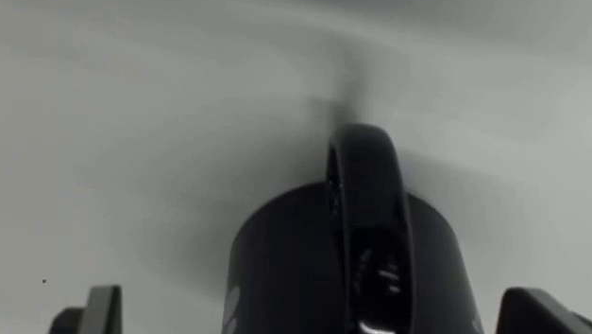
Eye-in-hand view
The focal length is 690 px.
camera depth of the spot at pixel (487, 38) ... 22 centimeters
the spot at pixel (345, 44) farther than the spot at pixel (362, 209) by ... 6 centimeters
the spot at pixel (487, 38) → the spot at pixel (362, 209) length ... 8 centimeters
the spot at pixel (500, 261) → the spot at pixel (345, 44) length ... 11 centimeters
